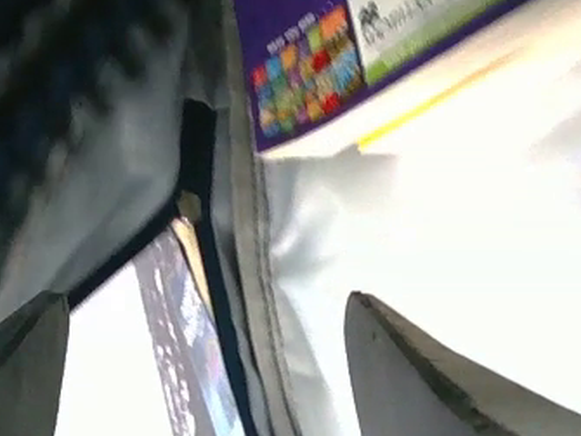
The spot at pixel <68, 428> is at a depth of 32.6 in.
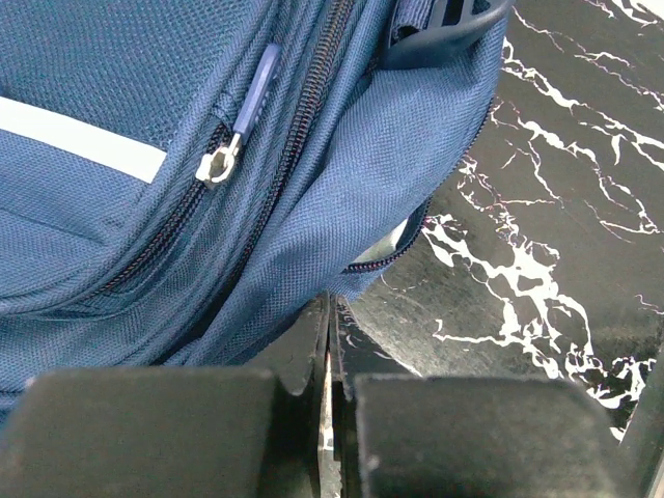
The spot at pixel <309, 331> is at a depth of 4.0 in.
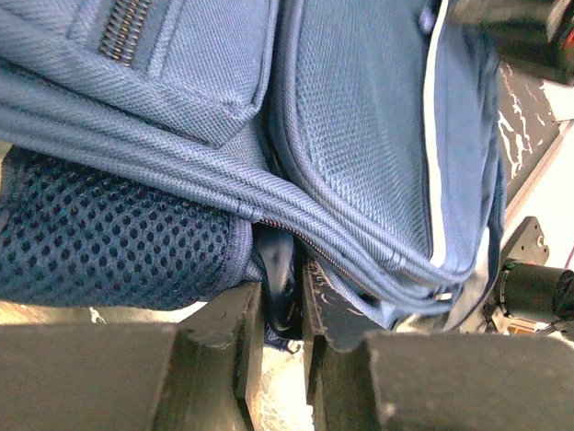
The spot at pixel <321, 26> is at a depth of 5.8 in.
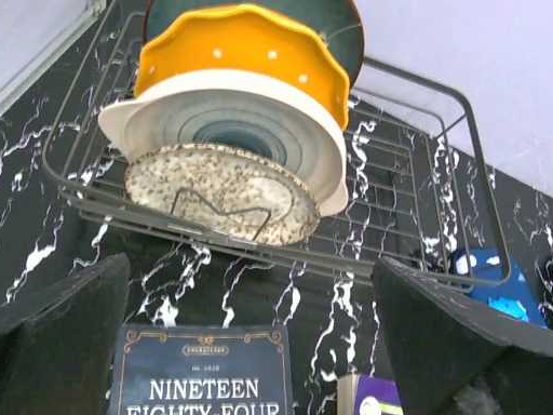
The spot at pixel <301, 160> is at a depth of 14.0 in.
